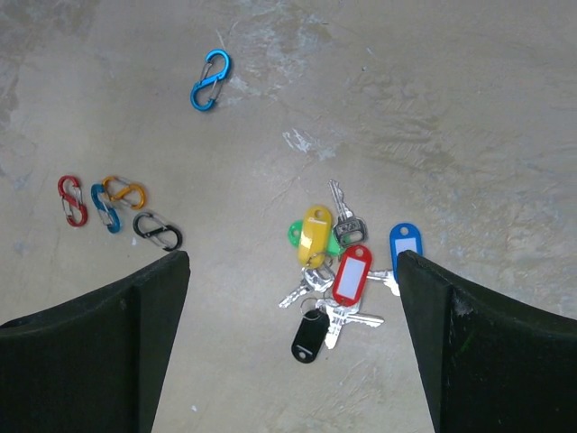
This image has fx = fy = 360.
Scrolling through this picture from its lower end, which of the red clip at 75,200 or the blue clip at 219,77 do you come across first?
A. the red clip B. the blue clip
A. the red clip
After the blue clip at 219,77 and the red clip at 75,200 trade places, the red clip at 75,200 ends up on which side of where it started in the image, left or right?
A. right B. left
A. right
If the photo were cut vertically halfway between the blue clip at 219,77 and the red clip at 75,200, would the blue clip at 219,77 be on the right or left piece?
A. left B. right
B. right
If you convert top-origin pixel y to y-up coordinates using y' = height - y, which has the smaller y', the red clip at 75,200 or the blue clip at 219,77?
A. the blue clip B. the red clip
B. the red clip
